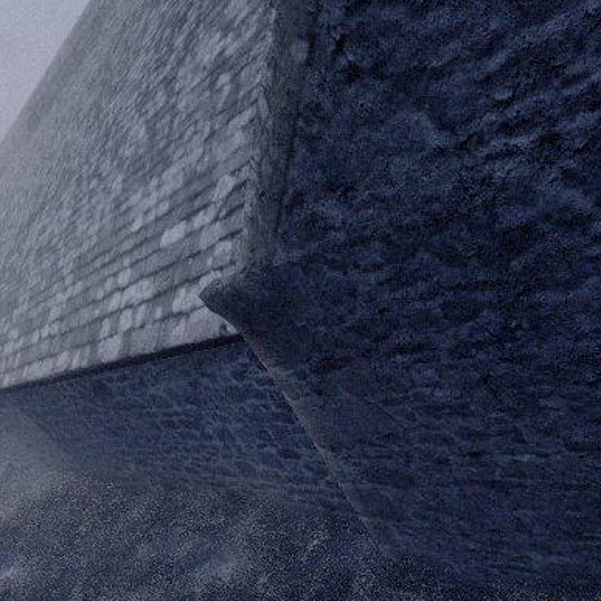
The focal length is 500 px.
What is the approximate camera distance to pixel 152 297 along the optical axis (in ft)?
18.9

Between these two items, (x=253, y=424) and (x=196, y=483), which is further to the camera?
(x=196, y=483)

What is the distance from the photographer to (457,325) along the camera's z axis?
2706 millimetres

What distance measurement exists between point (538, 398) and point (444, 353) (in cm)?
57

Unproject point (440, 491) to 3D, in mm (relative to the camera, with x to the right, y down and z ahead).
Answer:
(1042, 1425, 3472)

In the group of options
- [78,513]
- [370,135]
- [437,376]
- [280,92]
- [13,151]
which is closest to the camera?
[370,135]

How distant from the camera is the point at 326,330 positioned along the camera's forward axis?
3279mm

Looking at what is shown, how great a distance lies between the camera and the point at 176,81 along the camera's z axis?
273 inches

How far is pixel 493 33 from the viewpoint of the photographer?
1.99 meters

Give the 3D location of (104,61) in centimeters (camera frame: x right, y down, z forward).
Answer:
(-377, -461, 1077)

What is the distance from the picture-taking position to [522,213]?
2.23 m

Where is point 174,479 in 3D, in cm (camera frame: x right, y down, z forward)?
(-196, 285, 778)

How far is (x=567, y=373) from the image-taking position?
97.2 inches

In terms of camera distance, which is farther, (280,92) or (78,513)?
(78,513)

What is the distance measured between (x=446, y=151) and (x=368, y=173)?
1.38 ft

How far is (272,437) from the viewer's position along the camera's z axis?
5.29m

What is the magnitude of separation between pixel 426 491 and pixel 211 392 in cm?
279

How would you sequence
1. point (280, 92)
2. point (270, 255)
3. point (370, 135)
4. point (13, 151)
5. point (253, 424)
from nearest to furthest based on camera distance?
point (370, 135), point (280, 92), point (270, 255), point (253, 424), point (13, 151)

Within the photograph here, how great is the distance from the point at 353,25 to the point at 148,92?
6.16m

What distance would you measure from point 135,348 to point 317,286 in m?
3.26

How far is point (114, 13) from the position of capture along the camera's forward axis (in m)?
11.5

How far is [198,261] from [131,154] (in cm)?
323
